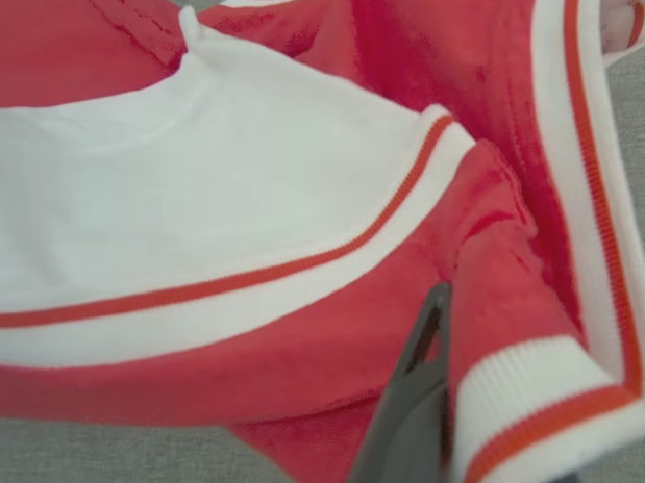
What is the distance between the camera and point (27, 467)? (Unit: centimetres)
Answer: About 19.5 centimetres from the camera.
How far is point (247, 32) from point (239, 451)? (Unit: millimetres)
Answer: It comes to 159 millimetres.
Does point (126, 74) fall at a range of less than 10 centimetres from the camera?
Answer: No.
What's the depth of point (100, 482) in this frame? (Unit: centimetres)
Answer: It's about 18.7 centimetres away.
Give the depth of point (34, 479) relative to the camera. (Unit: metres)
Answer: About 0.193 metres.
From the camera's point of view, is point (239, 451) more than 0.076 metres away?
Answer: Yes.
